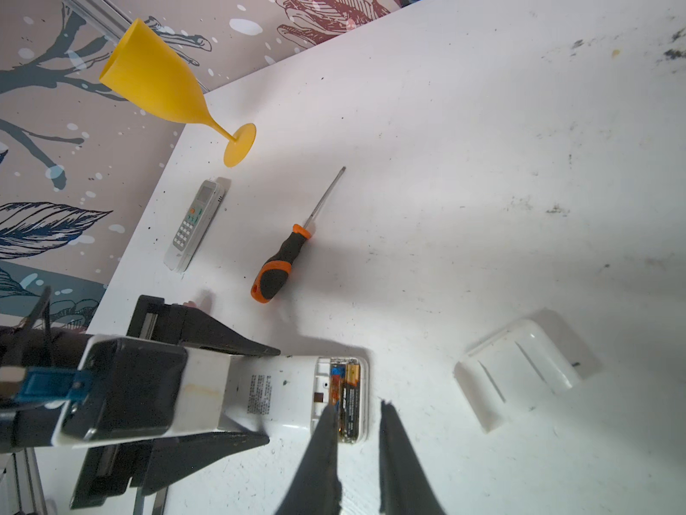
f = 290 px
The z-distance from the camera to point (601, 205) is 6.2 in.
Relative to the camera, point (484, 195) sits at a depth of 8.0 in.
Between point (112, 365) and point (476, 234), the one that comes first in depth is point (112, 365).
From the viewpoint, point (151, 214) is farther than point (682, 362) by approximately 18.6 in.
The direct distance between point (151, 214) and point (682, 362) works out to 28.5 in.
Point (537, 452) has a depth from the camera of 5.6 in.
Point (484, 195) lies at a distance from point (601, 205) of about 2.6 in.
